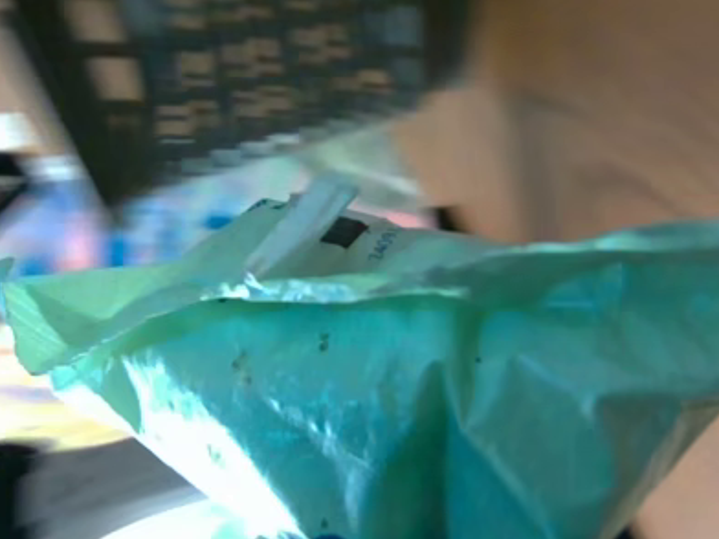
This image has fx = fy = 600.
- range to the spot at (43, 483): 43.5 cm
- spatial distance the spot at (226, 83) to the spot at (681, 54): 26.7 cm
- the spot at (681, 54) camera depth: 20.6 cm
